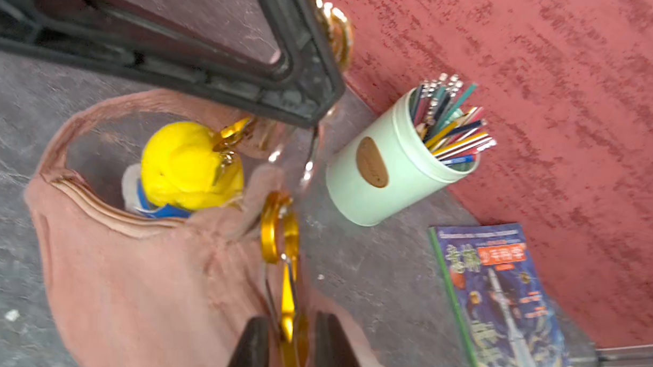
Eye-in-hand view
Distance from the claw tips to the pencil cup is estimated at 32.5 centimeters.
